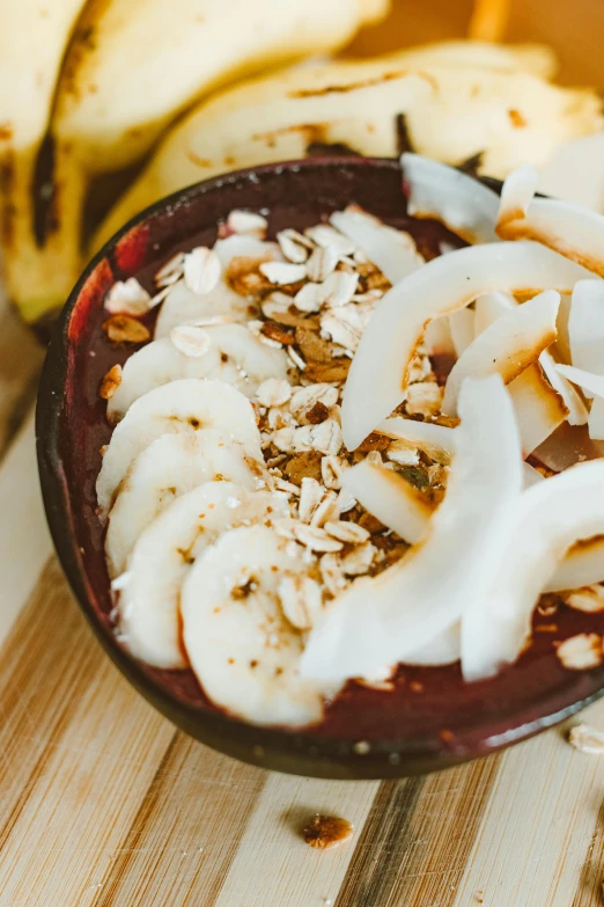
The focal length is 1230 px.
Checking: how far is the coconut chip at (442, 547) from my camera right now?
22.0 centimeters

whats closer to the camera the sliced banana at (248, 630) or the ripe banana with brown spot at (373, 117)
The sliced banana

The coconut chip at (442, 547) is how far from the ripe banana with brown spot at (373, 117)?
12.0 centimeters

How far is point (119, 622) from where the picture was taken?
22.4 centimeters

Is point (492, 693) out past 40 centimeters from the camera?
No

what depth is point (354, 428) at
24.7 centimeters

